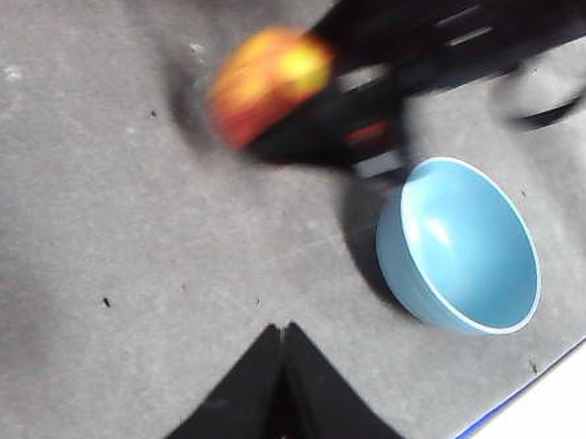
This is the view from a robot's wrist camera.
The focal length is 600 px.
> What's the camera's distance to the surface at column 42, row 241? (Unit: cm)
Measured from the camera, the surface at column 42, row 241 is 30.3 centimeters away.
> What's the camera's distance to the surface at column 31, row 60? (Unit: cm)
Measured from the camera, the surface at column 31, row 60 is 33.8 centimeters away.
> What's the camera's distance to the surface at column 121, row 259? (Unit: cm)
Measured from the camera, the surface at column 121, row 259 is 32.1 centimeters away.
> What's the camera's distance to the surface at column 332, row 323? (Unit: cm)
Measured from the camera, the surface at column 332, row 323 is 38.1 centimeters away.
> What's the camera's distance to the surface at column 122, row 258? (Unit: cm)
Measured from the camera, the surface at column 122, row 258 is 32.1 centimeters away.
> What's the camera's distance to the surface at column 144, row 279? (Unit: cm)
Measured from the camera, the surface at column 144, row 279 is 32.4 centimeters away.
